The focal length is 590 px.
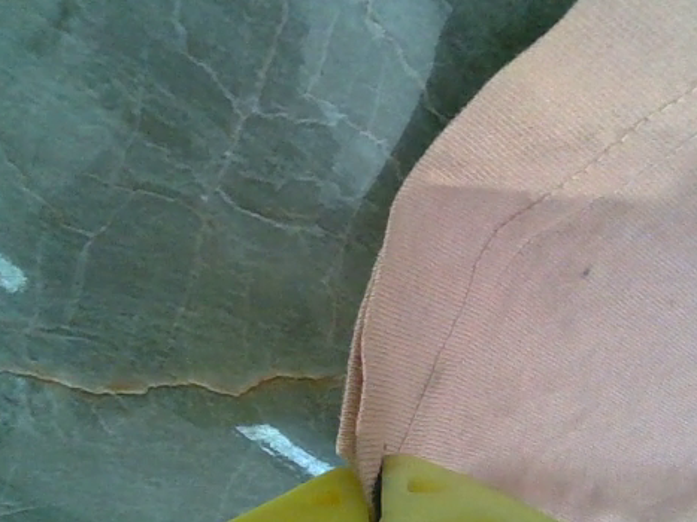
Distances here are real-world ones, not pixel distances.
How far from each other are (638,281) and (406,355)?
47 mm

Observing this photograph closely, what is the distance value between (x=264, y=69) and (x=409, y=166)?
0.090 feet

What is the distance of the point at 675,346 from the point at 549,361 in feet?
0.10

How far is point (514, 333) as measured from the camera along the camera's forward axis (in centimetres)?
10.7

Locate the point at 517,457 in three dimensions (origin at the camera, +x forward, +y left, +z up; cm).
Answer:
(11.6, -3.4, -4.0)

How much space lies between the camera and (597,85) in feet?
0.31

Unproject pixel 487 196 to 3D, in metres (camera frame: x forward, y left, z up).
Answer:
(0.098, -0.023, 0.011)

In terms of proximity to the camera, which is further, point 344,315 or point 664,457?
point 664,457

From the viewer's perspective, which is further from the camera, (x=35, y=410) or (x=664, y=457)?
(x=664, y=457)

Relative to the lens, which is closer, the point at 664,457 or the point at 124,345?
the point at 124,345

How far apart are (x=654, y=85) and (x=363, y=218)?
0.05 m

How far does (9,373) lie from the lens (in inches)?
3.65

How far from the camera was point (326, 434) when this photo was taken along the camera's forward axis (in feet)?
0.36

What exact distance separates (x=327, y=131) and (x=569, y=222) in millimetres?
46

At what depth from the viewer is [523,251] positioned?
10.2 centimetres

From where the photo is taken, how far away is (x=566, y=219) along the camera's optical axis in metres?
0.10

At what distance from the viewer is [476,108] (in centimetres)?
9.3

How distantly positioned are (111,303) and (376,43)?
0.189ft

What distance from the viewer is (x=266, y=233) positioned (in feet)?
0.31

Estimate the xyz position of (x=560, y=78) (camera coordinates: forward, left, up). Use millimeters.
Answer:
(94, -34, 30)

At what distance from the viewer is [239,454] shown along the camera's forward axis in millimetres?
106
